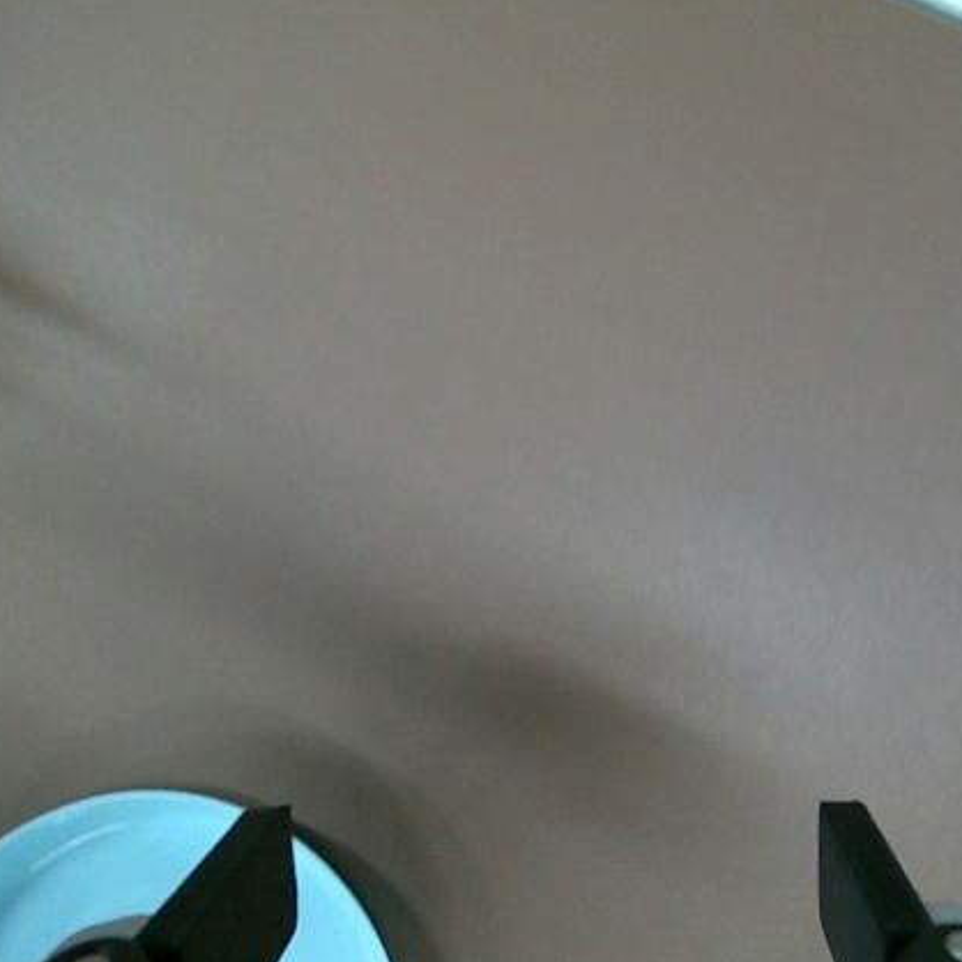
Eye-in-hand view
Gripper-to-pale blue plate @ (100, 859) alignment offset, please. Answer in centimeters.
left: 17.4 centimeters; down: 8.9 centimeters

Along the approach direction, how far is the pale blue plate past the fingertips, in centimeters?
approximately 14.7 centimeters

